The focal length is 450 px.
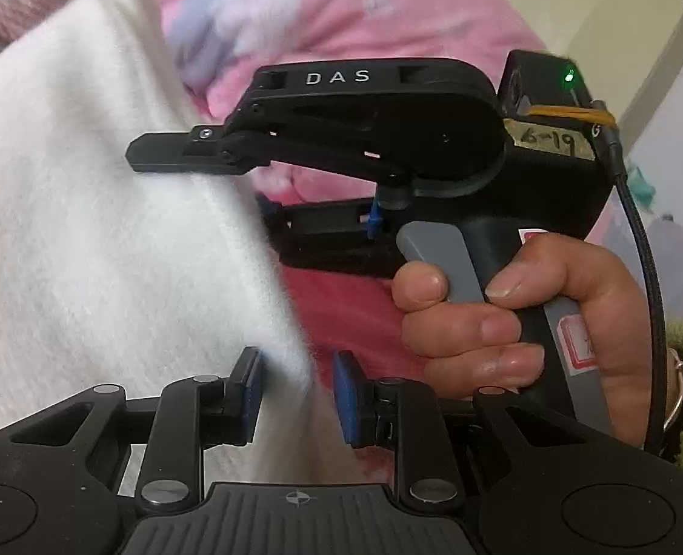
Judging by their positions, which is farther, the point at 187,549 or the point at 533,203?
the point at 533,203

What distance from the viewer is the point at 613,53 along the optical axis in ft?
4.371

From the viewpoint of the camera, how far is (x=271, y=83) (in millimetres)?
147

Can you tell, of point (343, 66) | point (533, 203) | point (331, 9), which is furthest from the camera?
point (331, 9)

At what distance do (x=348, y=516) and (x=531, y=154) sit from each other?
0.140 meters

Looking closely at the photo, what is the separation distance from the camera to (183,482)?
0.208ft

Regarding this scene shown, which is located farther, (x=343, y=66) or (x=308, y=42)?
(x=308, y=42)

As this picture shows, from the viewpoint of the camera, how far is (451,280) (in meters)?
0.169

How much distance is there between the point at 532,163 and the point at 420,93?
5.1 centimetres

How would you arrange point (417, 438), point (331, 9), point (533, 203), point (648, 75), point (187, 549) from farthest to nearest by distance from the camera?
point (648, 75), point (331, 9), point (533, 203), point (417, 438), point (187, 549)

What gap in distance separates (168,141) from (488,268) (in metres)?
0.133

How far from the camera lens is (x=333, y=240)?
0.210 meters

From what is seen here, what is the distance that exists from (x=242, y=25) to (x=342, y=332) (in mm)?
389

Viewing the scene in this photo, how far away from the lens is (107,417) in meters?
0.079

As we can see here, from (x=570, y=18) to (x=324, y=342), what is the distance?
1.775 m

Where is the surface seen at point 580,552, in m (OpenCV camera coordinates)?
(0.033, 0.037, 0.047)

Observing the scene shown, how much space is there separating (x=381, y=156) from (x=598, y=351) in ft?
0.370

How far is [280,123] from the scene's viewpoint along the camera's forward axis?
15.3 centimetres

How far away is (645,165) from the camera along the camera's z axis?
5.173ft

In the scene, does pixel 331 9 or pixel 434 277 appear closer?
pixel 434 277

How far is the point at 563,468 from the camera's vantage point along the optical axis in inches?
2.57

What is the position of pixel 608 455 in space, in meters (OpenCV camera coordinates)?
(0.048, 0.032, 0.067)

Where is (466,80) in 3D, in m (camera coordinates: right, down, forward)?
(0.042, -0.063, 0.133)
